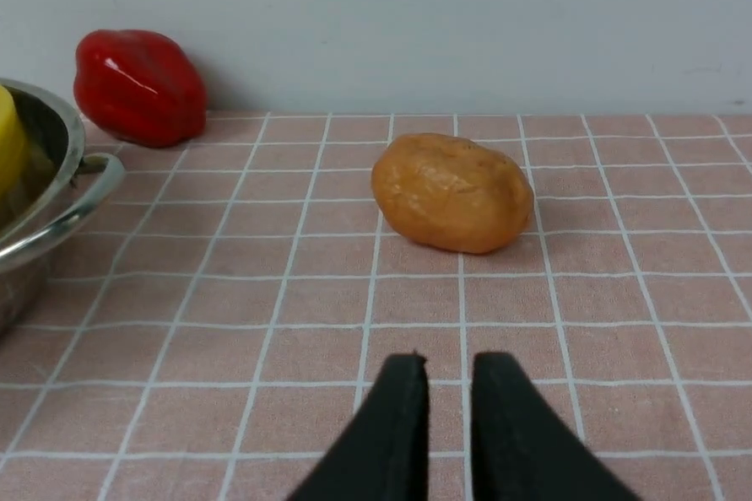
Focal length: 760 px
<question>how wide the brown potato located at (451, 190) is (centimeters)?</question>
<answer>5.6 cm</answer>
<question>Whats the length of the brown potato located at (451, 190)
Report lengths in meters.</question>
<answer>0.084 m</answer>
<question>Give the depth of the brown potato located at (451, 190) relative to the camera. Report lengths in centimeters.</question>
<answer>36.4 cm</answer>
